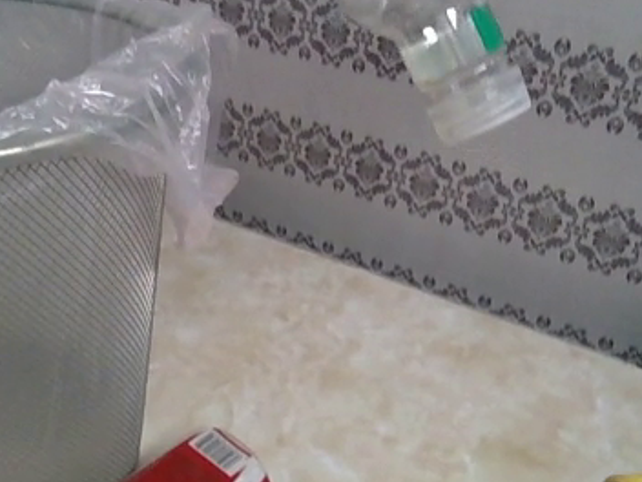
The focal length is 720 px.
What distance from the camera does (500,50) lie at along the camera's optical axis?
302 mm

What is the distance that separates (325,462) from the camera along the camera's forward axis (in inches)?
19.72

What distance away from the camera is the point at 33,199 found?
25.8cm

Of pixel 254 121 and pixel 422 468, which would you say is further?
pixel 254 121

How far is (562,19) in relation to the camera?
633mm

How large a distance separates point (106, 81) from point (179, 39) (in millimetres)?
39

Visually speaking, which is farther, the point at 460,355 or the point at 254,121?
the point at 254,121

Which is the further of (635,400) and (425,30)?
(635,400)

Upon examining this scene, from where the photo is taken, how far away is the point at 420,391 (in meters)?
0.583

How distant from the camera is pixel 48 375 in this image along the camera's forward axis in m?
0.314

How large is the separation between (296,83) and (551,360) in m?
0.368

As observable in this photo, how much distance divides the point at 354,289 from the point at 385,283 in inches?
1.38

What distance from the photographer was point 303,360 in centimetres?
59.3

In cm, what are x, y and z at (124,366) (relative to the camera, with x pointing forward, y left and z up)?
(36.3, 10.2, -6.5)

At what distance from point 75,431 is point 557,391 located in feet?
1.329

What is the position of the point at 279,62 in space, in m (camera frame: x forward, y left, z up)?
(0.759, 0.044, 0.187)

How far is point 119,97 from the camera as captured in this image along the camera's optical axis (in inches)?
10.16
